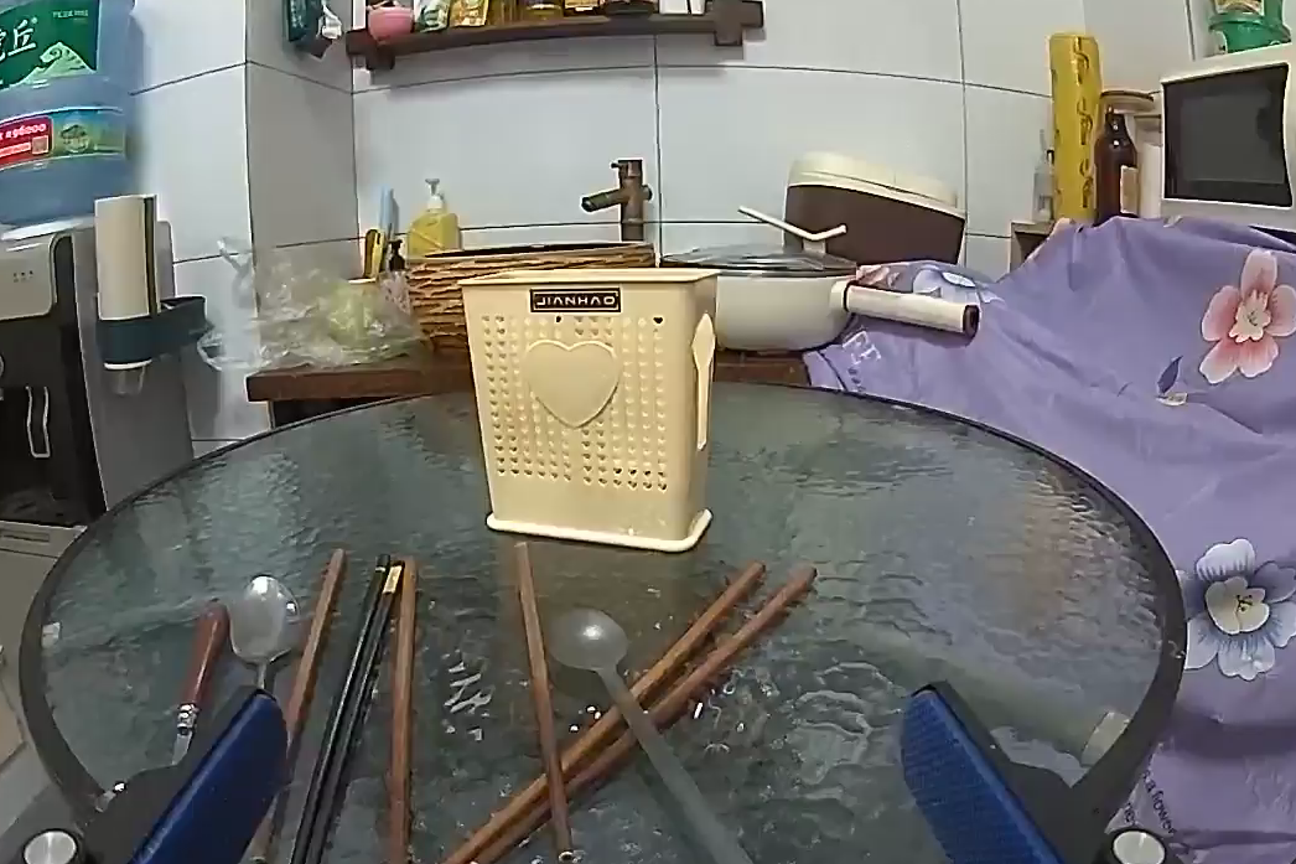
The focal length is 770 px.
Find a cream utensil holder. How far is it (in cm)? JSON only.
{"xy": [591, 363], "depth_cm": 41.9}
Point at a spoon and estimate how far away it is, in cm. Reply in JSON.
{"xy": [585, 639], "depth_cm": 33.0}
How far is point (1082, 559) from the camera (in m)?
0.39
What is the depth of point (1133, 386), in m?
0.71
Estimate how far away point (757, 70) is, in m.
1.25
